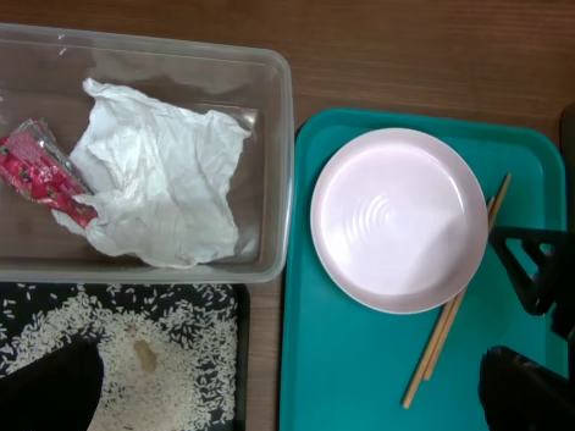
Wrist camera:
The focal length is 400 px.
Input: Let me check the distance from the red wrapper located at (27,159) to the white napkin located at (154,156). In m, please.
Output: Around 0.106 meters.
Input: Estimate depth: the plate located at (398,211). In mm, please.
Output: Around 418 millimeters.
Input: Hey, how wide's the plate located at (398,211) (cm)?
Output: Around 18.6 centimeters.
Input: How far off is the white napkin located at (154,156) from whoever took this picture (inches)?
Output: Around 14.7 inches.
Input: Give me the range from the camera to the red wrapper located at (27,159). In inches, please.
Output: Around 13.5 inches.
